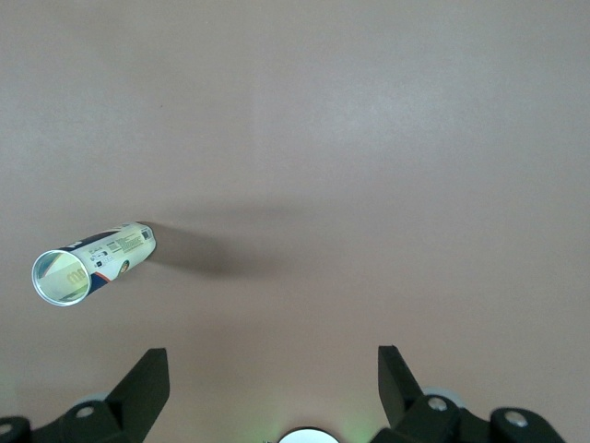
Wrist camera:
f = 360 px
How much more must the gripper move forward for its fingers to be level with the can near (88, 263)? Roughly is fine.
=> around 30 centimeters
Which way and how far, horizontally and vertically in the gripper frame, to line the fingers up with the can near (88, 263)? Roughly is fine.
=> left: 26 centimeters, down: 3 centimeters
